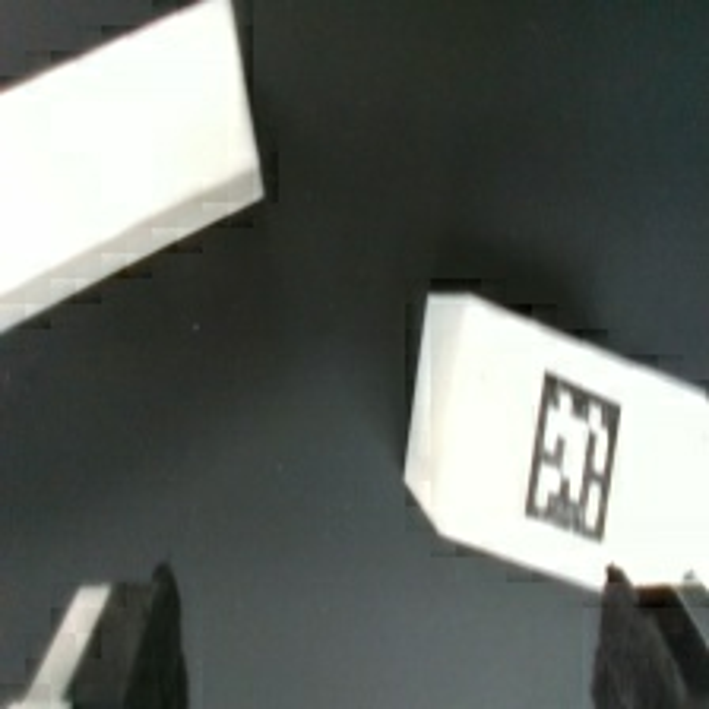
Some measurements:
the small tagged block near column 555, row 444 distance to camera (centimetres):
11.5
